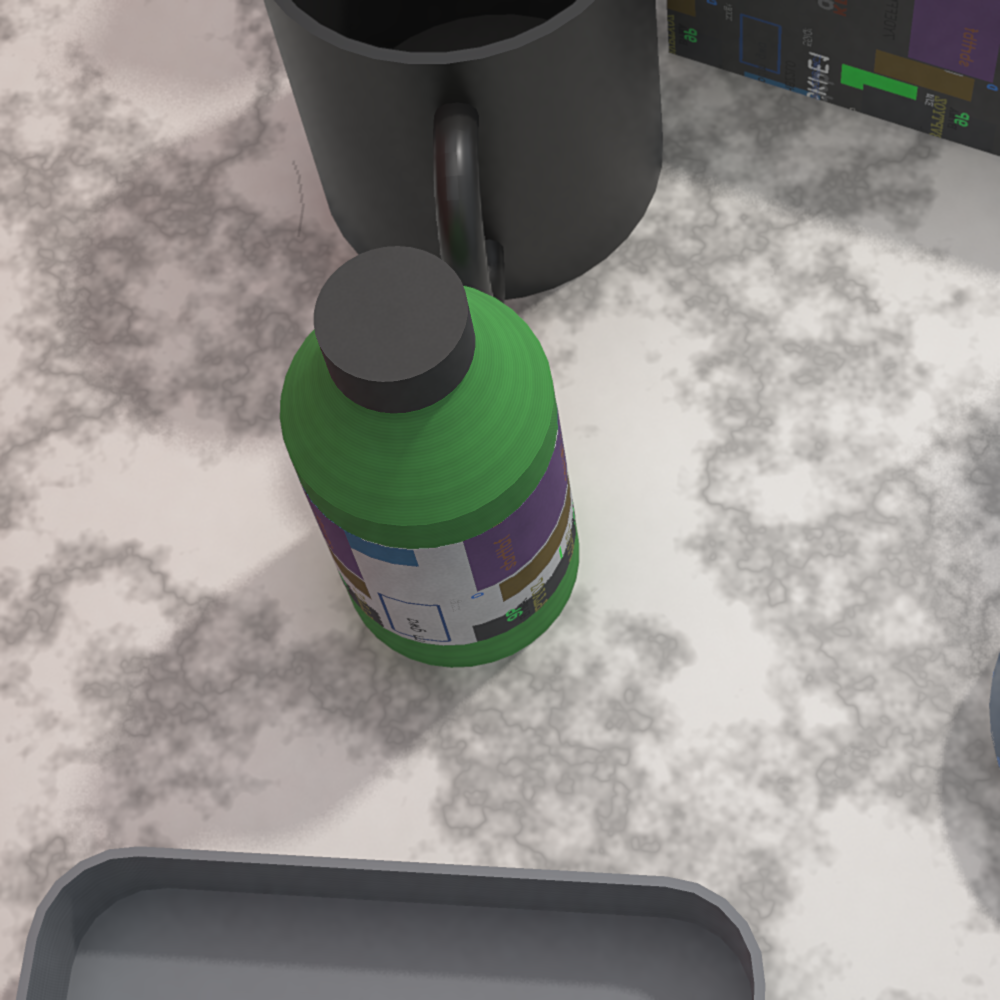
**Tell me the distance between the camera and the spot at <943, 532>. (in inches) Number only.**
19.7

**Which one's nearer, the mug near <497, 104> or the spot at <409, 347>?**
spot at <409, 347>

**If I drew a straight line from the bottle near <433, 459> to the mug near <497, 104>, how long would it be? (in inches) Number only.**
3.7

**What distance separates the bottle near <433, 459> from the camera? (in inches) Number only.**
16.4

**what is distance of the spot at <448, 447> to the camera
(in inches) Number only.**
16.4

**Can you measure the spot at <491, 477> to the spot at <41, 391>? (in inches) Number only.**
6.6

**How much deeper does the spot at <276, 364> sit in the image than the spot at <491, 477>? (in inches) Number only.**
4.5

